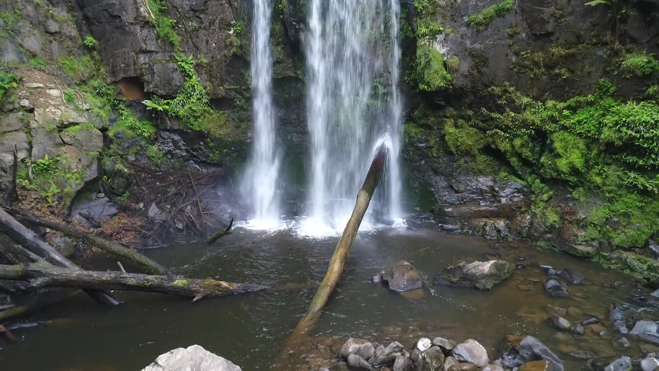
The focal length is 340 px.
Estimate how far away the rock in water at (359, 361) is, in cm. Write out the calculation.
Opposite edges: (346, 360), (372, 367)
Real size: about 31.8 cm
Size in the image = sqrt((372 - 346)^2 + (367 - 360)^2) = 27 px
Depth = focal length * real size / size in the image = 340 * 31.8 / 27 = 400.4 cm
